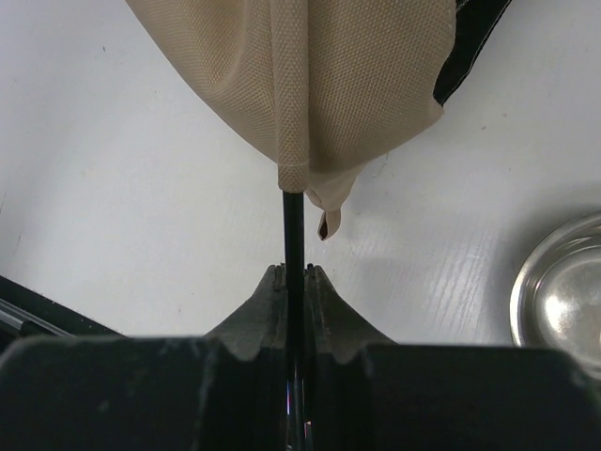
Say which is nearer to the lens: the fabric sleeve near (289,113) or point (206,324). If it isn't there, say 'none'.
the fabric sleeve near (289,113)
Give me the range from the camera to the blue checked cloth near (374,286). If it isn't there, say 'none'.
none
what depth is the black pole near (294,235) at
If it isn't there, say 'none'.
109 mm
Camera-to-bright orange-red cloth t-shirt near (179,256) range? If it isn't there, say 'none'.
none
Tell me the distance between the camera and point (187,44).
108 mm
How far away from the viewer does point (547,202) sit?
254 mm
